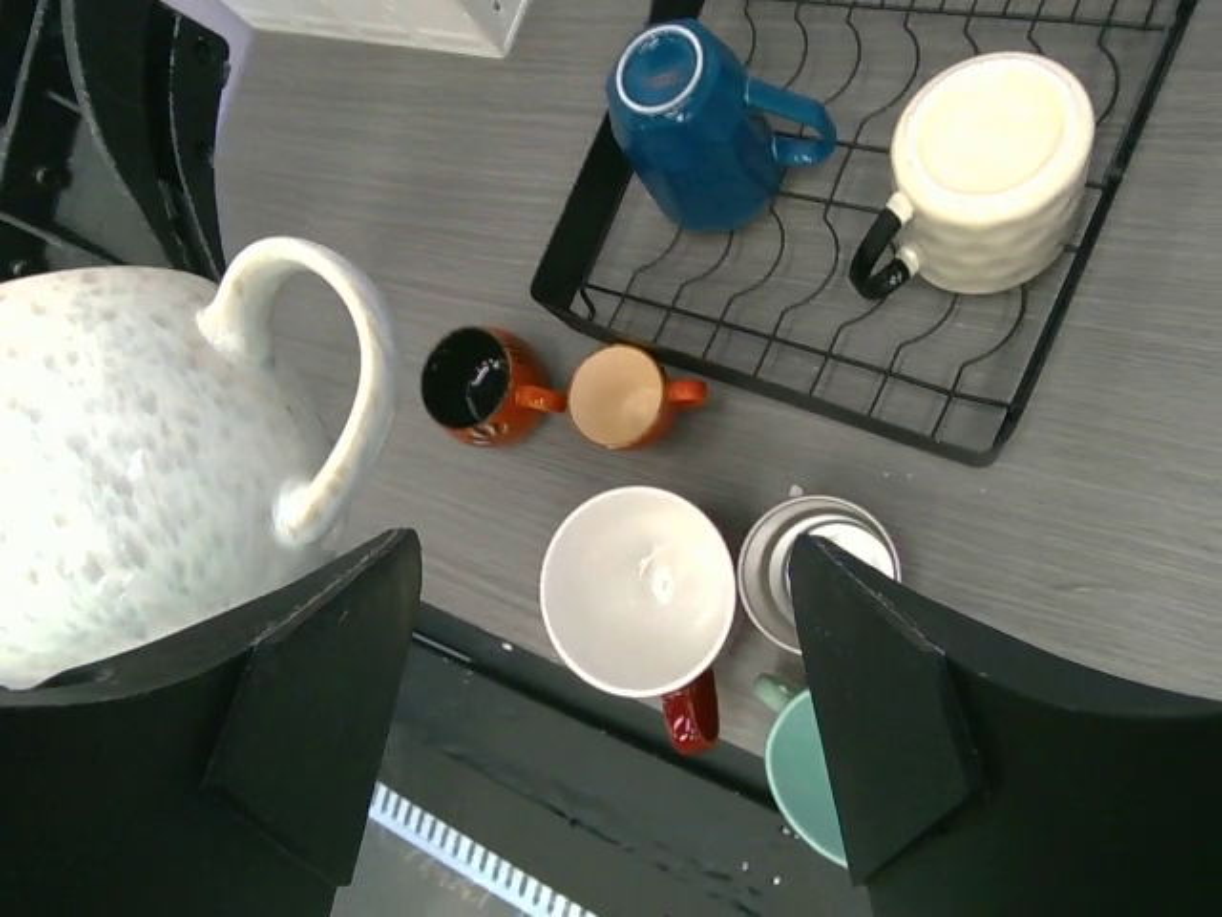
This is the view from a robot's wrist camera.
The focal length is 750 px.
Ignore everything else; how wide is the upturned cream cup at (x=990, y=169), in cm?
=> 8.9 centimeters
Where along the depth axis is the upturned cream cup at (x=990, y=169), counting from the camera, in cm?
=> 32.7 centimeters
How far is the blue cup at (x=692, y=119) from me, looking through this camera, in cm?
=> 37.4 centimeters
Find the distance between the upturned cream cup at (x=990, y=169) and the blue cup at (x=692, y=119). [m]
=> 0.142 meters
